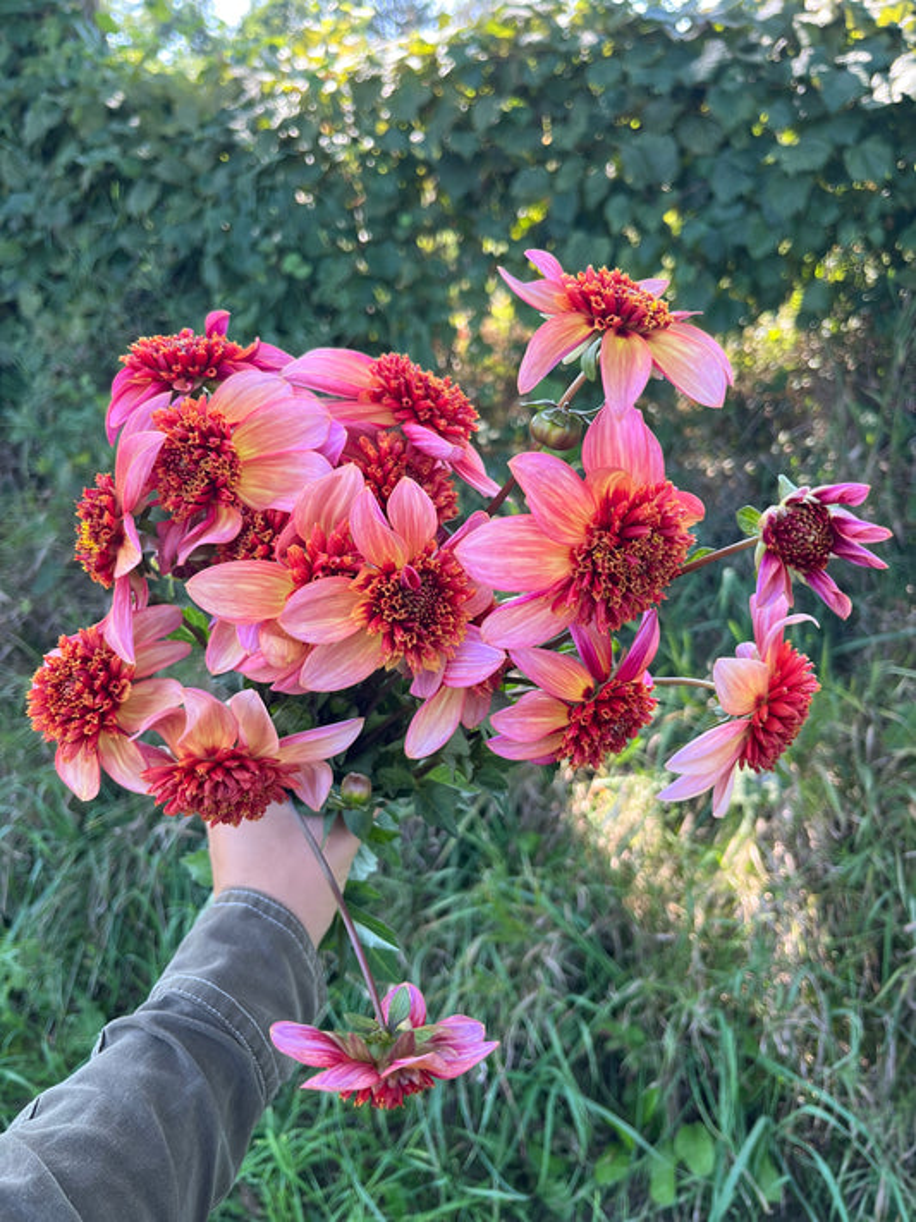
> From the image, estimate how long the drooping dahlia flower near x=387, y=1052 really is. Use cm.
It comes to about 10.0 centimetres.
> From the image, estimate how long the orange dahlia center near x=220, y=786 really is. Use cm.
It comes to about 6.3 centimetres.
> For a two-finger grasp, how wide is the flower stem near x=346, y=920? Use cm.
About 0.4 centimetres, judging by the image.
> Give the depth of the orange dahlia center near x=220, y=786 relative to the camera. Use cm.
Around 62.7 centimetres.
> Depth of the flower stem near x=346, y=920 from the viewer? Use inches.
Maybe 27.1 inches.
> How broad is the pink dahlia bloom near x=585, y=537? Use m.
roughly 0.110 metres
